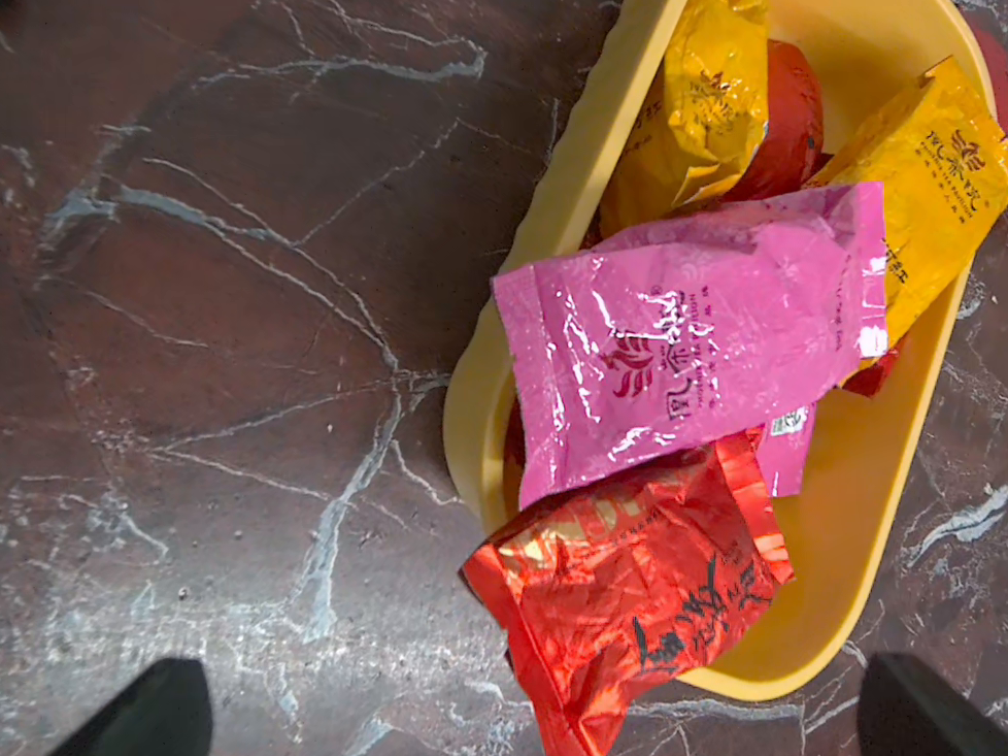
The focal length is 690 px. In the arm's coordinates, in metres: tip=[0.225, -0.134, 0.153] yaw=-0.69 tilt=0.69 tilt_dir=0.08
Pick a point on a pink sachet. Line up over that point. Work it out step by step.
Pink sachet: pixel (689, 331)
Going straight down, the gripper lands at: (303, 463)
Offset right in the picture ≈ 0.071 m
Offset up in the picture ≈ 0.040 m
Picture right, in the arm's axes = (cos(yaw), sin(yaw)) = (cos(-0.69), sin(-0.69)) = (0.771, -0.637)
Picture up, in the arm's axes = (-sin(yaw), cos(yaw)) = (0.637, 0.771)
Move = offset right · picture right + offset up · picture up = 0.071 · (0.771, -0.637) + 0.040 · (0.637, 0.771) = (0.080, -0.014) m
New position = tip + move = (0.225, -0.134) + (0.080, -0.014) = (0.305, -0.148) m
Distance to move = √(0.080² + (-0.014)²) = 0.081 m
Lined up before the move (within 0.02 m)? 0.081 ≥ 0.02, so no
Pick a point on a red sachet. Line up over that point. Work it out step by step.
Red sachet: pixel (627, 581)
Going straight down, the gripper lands at: (303, 463)
Offset right in the picture ≈ 0.054 m
Offset up in the picture ≈ -0.014 m
Picture right, in the arm's axes = (cos(yaw), sin(yaw)) = (cos(-0.69), sin(-0.69)) = (0.771, -0.637)
Picture up, in the arm's axes = (-sin(yaw), cos(yaw)) = (0.637, 0.771)
Move = offset right · picture right + offset up · picture up = 0.054 · (0.771, -0.637) + (-0.014) · (0.637, 0.771) = (0.033, -0.045) m
New position = tip + move = (0.225, -0.134) + (0.033, -0.045) = (0.258, -0.179) m
Distance to move = √(0.033² + (-0.045)²) = 0.056 m
Lined up before the move (within 0.02 m)? 0.056 ≥ 0.02, so no
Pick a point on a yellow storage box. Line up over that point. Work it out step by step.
Yellow storage box: pixel (867, 13)
Going straight down, the gripper lands at: (303, 463)
Offset right in the picture ≈ 0.208 m
Offset up in the picture ≈ 0.152 m
Picture right, in the arm's axes = (cos(yaw), sin(yaw)) = (cos(-0.69), sin(-0.69)) = (0.771, -0.637)
Picture up, in the arm's axes = (-sin(yaw), cos(yaw)) = (0.637, 0.771)
Move = offset right · picture right + offset up · picture up = 0.208 · (0.771, -0.637) + 0.152 · (0.637, 0.771) = (0.257, -0.015) m
New position = tip + move = (0.225, -0.134) + (0.257, -0.015) = (0.482, -0.149) m
Distance to move = √(0.257² + (-0.015)²) = 0.257 m
Lined up before the move (within 0.02 m)? 0.257 ≥ 0.02, so no
